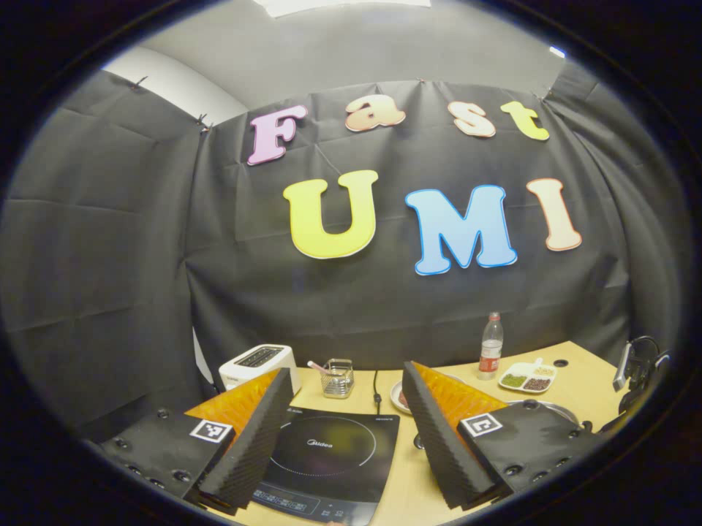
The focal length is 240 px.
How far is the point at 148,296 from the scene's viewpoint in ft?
2.163

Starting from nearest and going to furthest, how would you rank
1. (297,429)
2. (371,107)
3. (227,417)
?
1. (227,417)
2. (297,429)
3. (371,107)

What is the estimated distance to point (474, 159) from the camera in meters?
0.752

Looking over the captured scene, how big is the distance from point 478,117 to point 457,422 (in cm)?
122.2

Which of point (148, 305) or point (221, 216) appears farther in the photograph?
point (221, 216)

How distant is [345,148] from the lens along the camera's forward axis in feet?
2.787

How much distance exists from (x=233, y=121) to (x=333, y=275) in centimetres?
120.4

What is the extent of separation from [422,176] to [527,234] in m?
0.476

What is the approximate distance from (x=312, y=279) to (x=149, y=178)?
96.1 centimetres

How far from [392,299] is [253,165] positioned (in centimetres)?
88.4

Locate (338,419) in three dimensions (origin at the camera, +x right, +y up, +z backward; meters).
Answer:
(-0.023, -0.401, -0.416)

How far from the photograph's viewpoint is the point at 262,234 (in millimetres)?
859

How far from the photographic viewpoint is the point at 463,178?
75.8 cm

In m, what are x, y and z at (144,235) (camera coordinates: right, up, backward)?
(-0.863, 0.139, -0.690)

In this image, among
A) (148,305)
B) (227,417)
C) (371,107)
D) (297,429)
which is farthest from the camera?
(371,107)

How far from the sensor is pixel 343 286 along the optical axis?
80.9 cm

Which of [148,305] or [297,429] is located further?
[148,305]

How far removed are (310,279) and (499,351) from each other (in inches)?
27.13

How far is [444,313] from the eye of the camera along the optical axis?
74.4cm

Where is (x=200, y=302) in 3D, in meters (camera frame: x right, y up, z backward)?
(-0.662, -0.195, -0.867)

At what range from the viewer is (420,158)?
31.13 inches

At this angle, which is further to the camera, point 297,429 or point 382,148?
point 382,148

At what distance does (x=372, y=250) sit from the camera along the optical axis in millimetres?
793
